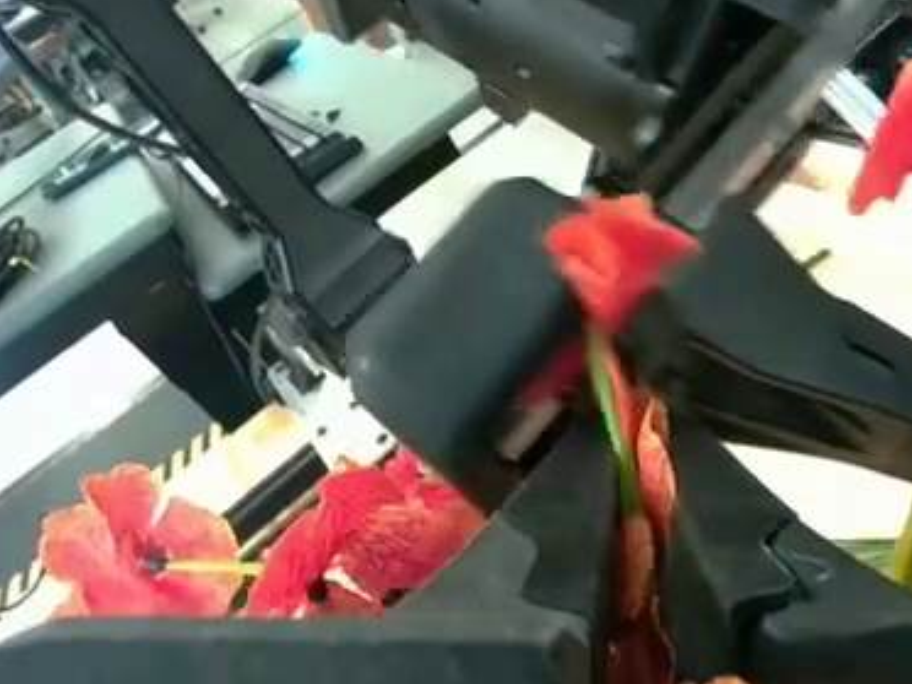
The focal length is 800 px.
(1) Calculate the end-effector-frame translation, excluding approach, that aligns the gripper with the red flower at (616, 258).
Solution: 0.2 cm to the left, then 2.7 cm up
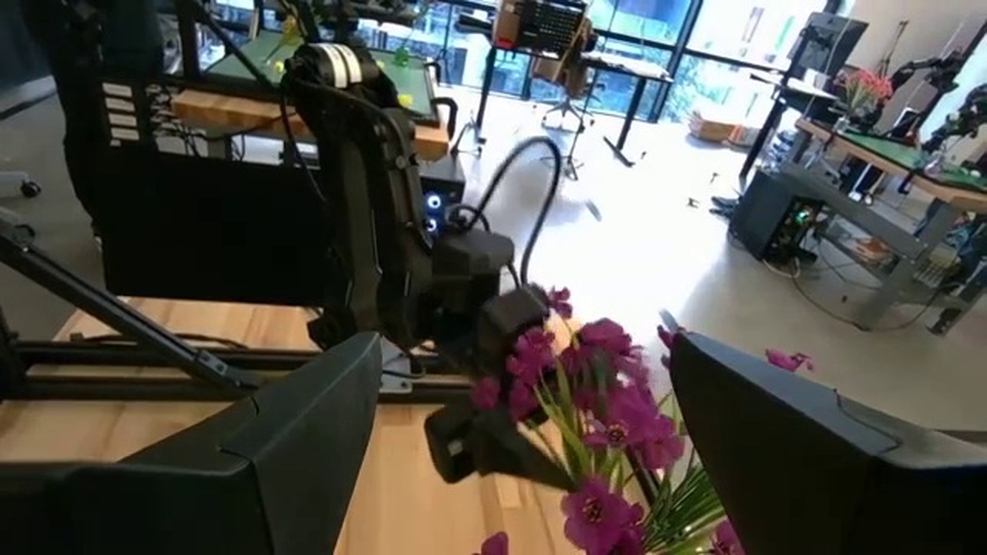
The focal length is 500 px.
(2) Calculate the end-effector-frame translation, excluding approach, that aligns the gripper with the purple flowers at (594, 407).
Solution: 6.3 cm to the right, then 16.1 cm down
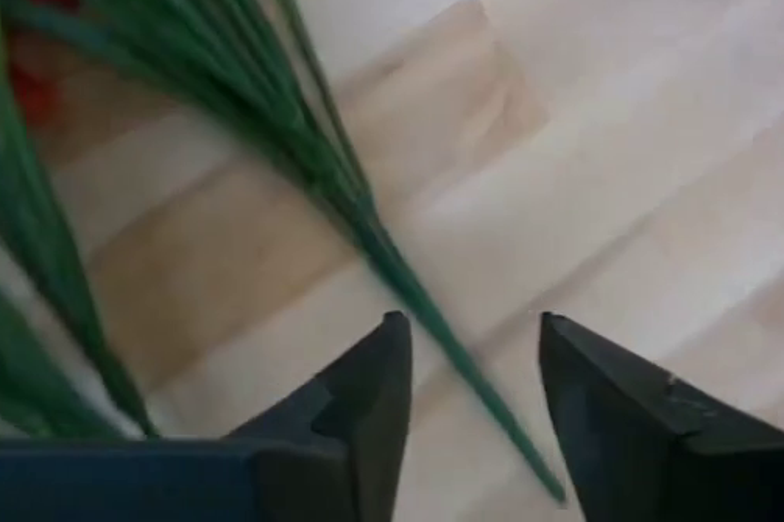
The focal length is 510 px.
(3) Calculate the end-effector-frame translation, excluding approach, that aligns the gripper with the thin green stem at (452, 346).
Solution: 0.4 cm to the left, then 2.8 cm down
